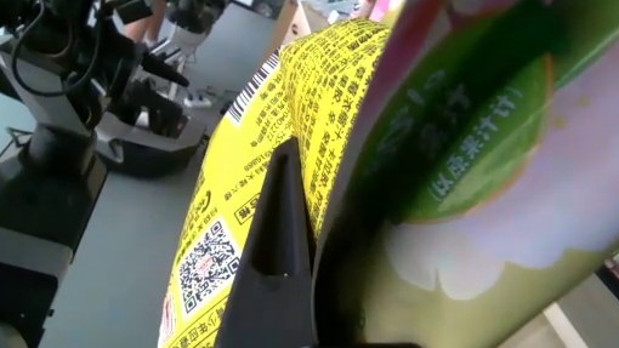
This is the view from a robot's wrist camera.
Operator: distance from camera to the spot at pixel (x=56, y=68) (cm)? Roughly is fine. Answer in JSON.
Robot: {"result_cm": 47}
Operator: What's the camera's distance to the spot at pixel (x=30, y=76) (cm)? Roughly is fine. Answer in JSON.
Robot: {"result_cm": 46}
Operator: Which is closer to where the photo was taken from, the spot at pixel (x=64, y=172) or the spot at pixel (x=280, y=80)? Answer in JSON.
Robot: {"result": "spot at pixel (x=280, y=80)"}
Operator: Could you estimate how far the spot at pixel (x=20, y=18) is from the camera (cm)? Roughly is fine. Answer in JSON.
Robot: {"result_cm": 45}
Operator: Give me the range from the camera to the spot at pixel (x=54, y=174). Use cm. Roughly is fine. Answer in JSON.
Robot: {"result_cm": 55}
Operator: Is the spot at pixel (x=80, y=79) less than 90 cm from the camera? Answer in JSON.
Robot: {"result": true}
